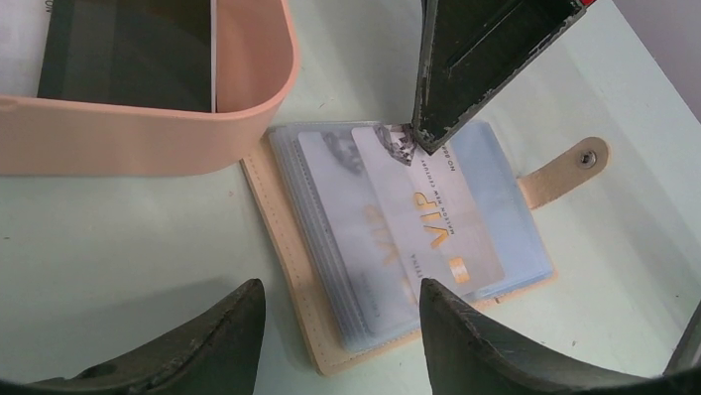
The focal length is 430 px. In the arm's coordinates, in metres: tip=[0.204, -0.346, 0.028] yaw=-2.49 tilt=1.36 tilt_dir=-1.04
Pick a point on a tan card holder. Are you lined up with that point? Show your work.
Tan card holder: at (579, 165)
Going straight down, the gripper lands at: (322, 302)
Offset right in the image: about 0.137 m
Offset up in the image: about 0.087 m
Image right, in the arm's axes = (cos(yaw), sin(yaw)) = (cos(-2.49), sin(-2.49)) = (-0.795, -0.606)
Image up, in the arm's axes = (-sin(yaw), cos(yaw)) = (0.606, -0.795)
Move = offset right * image right + offset up * image up = 0.137 * (-0.795, -0.606) + 0.087 * (0.606, -0.795) = (-0.056, -0.152) m
Goal = tip + move = (0.204, -0.346) + (-0.056, -0.152) = (0.148, -0.498) m
Length of the move = sqrt((-0.056)^2 + (-0.152)^2) = 0.162 m
Lined up (within 0.02 m)? 0.162 >= 0.02, so no
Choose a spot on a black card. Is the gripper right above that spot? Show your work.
Black card: at (129, 46)
Going straight down, the gripper lands at: (322, 302)
Offset right in the image: about -0.084 m
Offset up in the image: about 0.083 m
Image right, in the arm's axes = (cos(yaw), sin(yaw)) = (cos(-2.49), sin(-2.49)) = (-0.795, -0.606)
Image up, in the arm's axes = (-sin(yaw), cos(yaw)) = (0.606, -0.795)
Move = offset right * image right + offset up * image up = -0.084 * (-0.795, -0.606) + 0.083 * (0.606, -0.795) = (0.117, -0.015) m
Goal = tip + move = (0.204, -0.346) + (0.117, -0.015) = (0.321, -0.361) m
Length of the move = sqrt(0.117^2 + (-0.015)^2) = 0.118 m
Lined up (within 0.02 m)? 0.118 >= 0.02, so no
